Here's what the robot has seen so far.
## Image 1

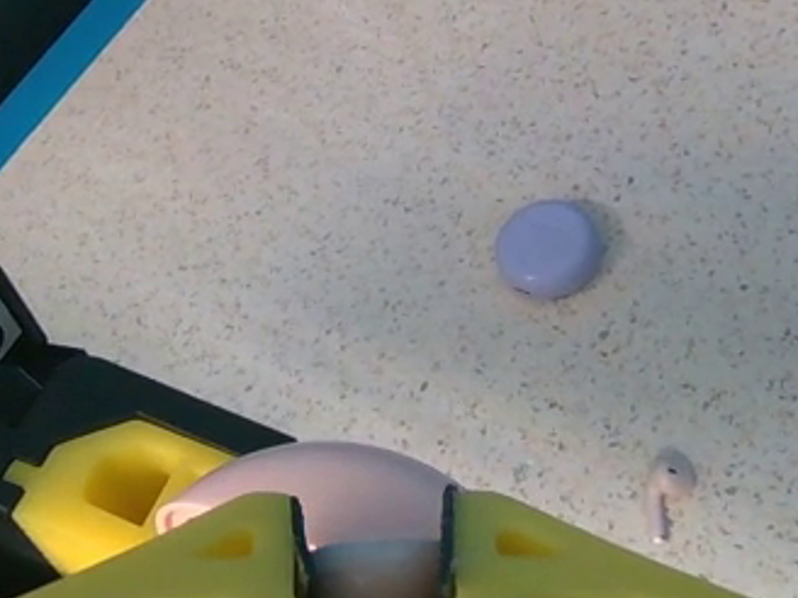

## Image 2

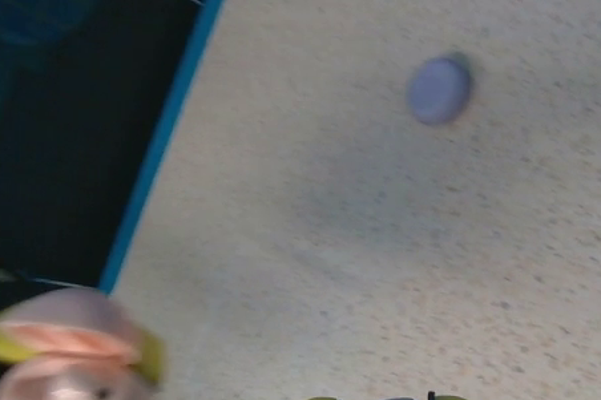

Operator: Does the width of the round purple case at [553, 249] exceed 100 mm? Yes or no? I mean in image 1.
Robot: no
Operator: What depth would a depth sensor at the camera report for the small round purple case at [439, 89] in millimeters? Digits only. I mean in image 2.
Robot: 368
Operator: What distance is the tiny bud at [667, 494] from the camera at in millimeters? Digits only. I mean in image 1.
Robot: 367
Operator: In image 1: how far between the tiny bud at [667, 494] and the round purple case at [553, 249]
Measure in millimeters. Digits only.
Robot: 119
